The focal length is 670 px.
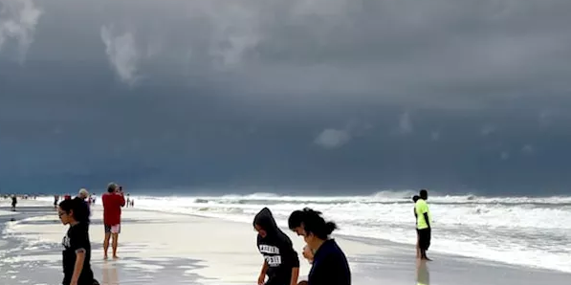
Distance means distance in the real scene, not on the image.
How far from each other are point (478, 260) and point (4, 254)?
1374 cm

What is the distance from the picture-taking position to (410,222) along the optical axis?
45.3 metres

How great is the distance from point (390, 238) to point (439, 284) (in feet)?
51.1

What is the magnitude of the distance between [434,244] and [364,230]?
899 centimetres

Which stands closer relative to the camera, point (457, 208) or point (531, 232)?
point (531, 232)

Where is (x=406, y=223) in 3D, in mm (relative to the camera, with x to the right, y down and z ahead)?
(7962, 5315, 43826)

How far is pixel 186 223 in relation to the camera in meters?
41.5

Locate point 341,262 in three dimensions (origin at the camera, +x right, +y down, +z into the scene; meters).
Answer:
(0.47, 0.99, 5.52)

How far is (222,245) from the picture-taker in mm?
23885

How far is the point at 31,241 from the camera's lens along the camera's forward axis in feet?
80.5

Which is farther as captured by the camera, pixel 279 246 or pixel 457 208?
pixel 457 208

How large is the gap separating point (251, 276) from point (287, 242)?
323 inches

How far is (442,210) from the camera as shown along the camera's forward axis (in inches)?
2219

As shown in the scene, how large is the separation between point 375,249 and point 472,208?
40509 millimetres

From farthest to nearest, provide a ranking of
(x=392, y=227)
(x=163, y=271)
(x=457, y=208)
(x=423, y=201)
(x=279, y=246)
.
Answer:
1. (x=457, y=208)
2. (x=392, y=227)
3. (x=423, y=201)
4. (x=163, y=271)
5. (x=279, y=246)

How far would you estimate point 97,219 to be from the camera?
46970mm

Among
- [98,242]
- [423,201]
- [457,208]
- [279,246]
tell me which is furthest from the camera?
[457,208]

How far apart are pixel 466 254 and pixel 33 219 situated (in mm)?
32583

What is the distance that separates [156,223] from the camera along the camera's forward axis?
41323mm

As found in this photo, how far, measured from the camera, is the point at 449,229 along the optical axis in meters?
37.0

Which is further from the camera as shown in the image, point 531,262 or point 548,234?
point 548,234

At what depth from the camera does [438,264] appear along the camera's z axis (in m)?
18.4

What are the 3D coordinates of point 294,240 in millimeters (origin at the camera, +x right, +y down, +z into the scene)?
(363, 3991, 27205)
